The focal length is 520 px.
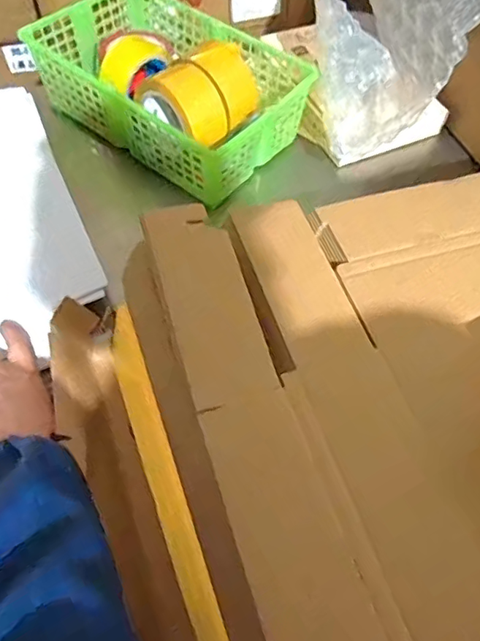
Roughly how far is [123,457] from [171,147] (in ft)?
1.177

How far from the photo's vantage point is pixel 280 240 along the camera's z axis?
1.677 ft

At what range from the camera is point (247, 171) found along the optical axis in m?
0.663

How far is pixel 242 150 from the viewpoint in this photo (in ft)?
2.065

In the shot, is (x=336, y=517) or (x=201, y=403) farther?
(x=201, y=403)

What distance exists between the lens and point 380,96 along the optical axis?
68.3 centimetres

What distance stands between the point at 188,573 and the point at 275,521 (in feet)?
0.323

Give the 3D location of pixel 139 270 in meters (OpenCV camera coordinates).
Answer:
(-0.093, -0.046, 0.489)

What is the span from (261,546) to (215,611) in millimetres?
69

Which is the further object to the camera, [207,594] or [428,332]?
[428,332]

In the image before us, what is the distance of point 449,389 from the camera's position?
0.427m

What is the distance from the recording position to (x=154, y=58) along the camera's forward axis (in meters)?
0.658

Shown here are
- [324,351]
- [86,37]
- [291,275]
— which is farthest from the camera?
[86,37]

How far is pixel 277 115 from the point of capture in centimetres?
65.4

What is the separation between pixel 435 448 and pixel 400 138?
1.709ft

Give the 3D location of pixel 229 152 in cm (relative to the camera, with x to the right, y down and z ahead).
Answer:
(-1.2, -19.5, 61.1)

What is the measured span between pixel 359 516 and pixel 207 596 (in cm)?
13.0

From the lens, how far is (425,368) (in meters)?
0.438

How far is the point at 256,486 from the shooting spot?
37.9cm

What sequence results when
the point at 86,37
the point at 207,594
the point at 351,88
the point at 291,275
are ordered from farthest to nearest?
the point at 86,37 → the point at 351,88 → the point at 291,275 → the point at 207,594

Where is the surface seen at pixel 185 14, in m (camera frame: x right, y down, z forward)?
(-0.075, -0.421, 0.730)

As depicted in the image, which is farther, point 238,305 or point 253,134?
point 253,134

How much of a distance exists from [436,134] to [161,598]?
2.229ft
